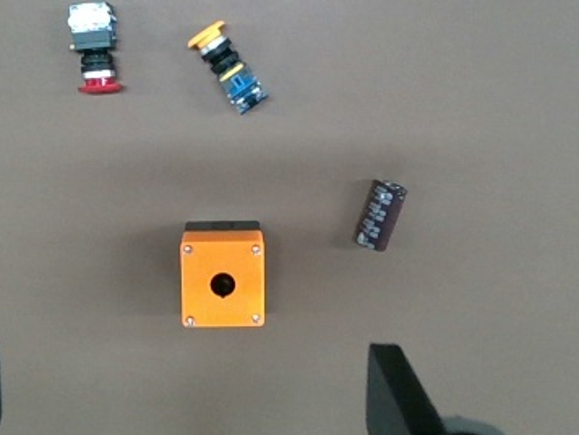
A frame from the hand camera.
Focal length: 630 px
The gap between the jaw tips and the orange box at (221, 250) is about 38 centimeters.
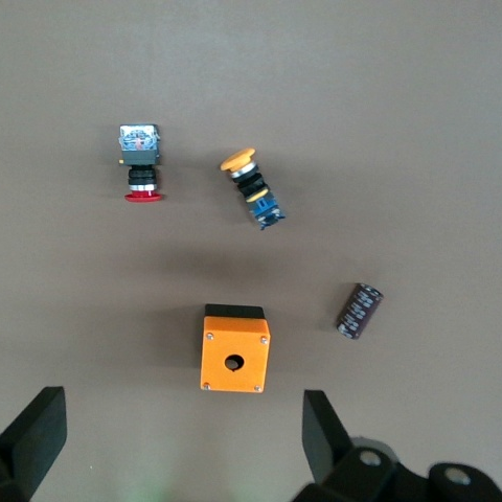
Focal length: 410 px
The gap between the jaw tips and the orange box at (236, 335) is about 28 centimeters.
